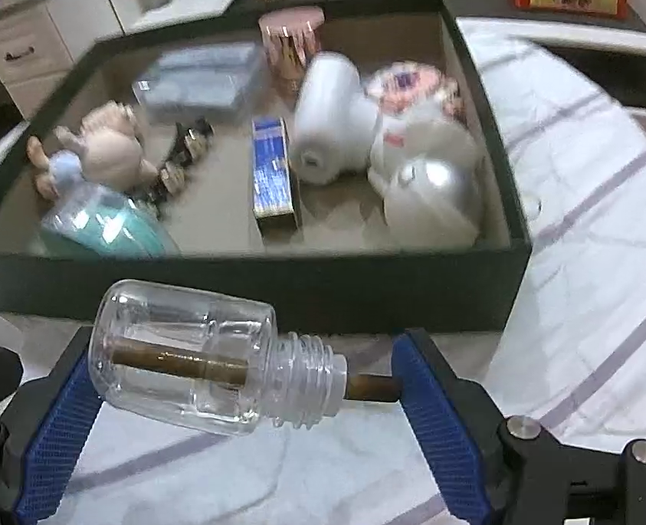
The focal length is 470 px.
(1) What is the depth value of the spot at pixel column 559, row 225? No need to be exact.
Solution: Estimated at 22 centimeters.
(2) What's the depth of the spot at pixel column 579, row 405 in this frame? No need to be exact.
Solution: Around 16 centimeters.
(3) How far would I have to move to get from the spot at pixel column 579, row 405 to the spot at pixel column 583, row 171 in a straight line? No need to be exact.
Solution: Looks like 13 centimeters.
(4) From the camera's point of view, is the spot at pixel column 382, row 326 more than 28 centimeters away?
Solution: no
